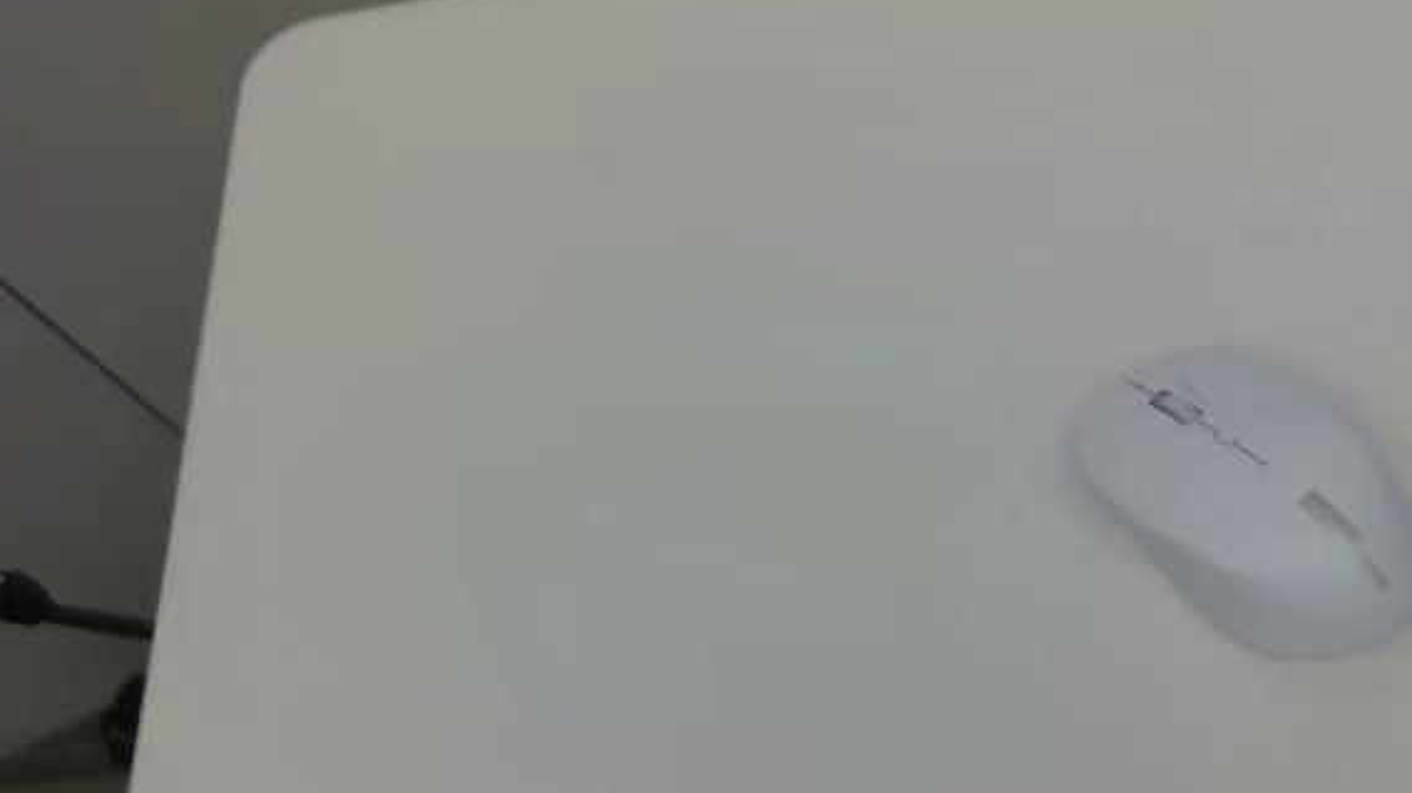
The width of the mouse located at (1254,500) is 65 millimetres.
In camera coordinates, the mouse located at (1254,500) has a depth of 396 millimetres.
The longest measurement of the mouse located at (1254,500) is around 101 millimetres.
